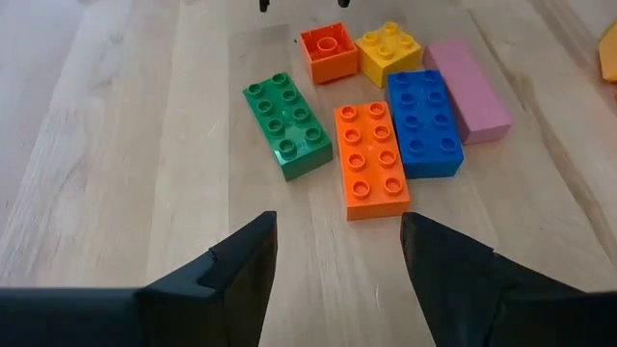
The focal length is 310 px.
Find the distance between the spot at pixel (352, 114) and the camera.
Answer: about 18 centimetres
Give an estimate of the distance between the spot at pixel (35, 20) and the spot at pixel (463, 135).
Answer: about 38 centimetres
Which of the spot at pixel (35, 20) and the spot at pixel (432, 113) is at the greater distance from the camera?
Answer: the spot at pixel (35, 20)
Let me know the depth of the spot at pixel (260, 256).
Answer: about 8 centimetres
